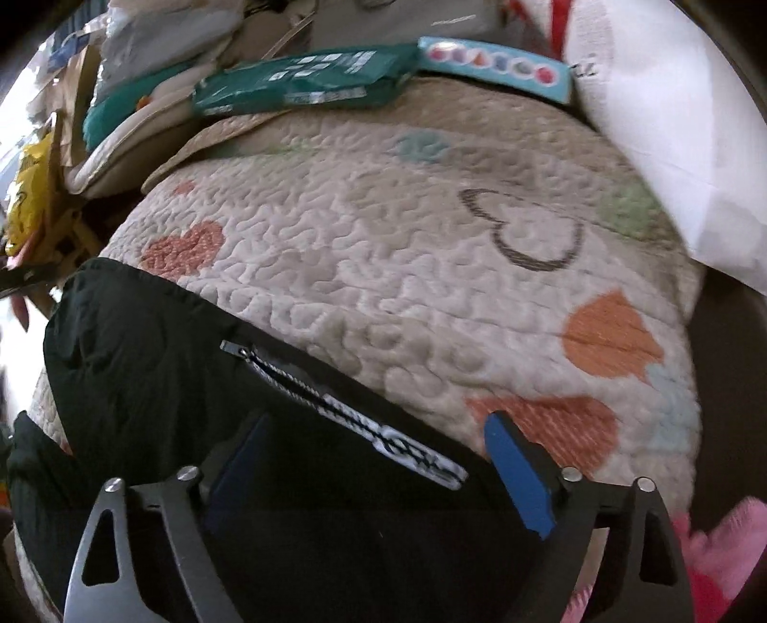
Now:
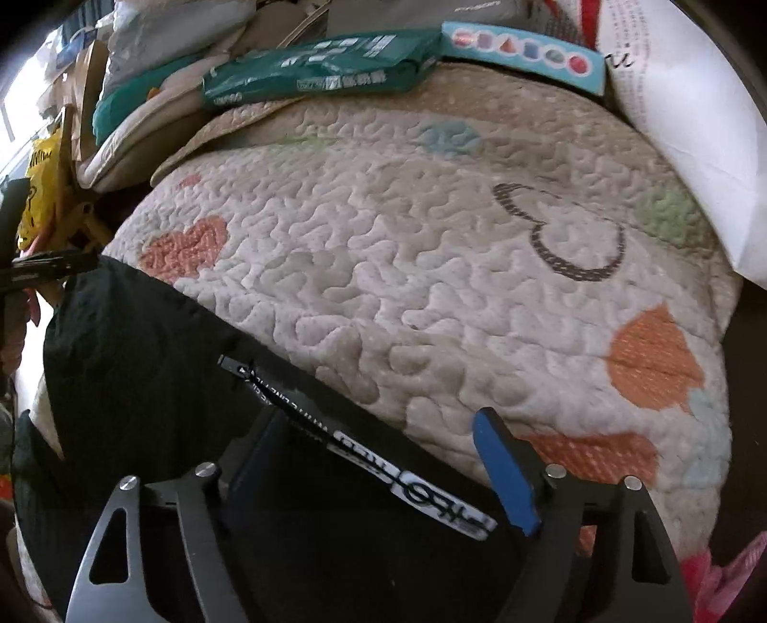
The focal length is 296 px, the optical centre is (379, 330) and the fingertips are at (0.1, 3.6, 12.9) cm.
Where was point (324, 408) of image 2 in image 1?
[315, 378]
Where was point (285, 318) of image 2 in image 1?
[281, 306]
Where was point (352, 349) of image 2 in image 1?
[337, 329]
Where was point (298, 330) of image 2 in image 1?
[292, 316]
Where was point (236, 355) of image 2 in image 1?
[236, 340]
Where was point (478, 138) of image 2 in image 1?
[449, 148]
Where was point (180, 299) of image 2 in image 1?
[183, 294]
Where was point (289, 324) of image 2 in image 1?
[284, 311]
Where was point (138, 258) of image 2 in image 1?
[139, 260]
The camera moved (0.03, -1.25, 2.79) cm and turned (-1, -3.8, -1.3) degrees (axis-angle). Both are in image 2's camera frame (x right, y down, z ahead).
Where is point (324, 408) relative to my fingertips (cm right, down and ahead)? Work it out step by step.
Same point in image 1: (315, 378)
Lens distortion: small
Corrected for the turn = (315, 378) rotated by (1, 3.8, 1.3) degrees = (334, 371)
Parallax in y = 371 - 408 = -37 px
Pixels from centre = 371 - 330 = 41 px
Depth = (focal length × move down - pixels from centre × move ahead) / parallax = (296 × (-1.25) - 41 × 2.79) / (-37) = (-370 - 114.39) / (-37) = -484.39 / (-37) = 13.1 cm
Right of the camera ≈ -2.5 cm
Down from the camera ≈ 3.6 cm
Offset = (right, down, depth) - fingertips = (-2.5, 3.6, 13.1) - (0.1, 3.6, 12.9) = (-2.6, 0.0, 0.2) cm
If I closed now, would that point be between the fingertips? maybe
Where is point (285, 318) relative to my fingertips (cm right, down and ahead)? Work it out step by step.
Same point in image 1: (281, 306)
Lens distortion: small
Corrected for the turn = (281, 306) rotated by (1, 3.8, 1.3) degrees = (303, 299)
Parallax in y = 299 - 318 = -19 px
Pixels from centre = 299 - 330 = -31 px
Depth = (focal length × move down - pixels from centre × move ahead) / parallax = (296 × (-1.25) - (-31) × 2.79) / (-19) = (-370 - (-86.49)) / (-19) = -283.51 / (-19) = 14.9 cm
Right of the camera ≈ -4.9 cm
Down from the camera ≈ -0.6 cm
Offset = (right, down, depth) - fingertips = (-4.9, -0.6, 14.9) - (0.1, 3.6, 12.9) = (-5.0, -4.2, 2.0) cm
If I closed now, would that point be between the fingertips? no
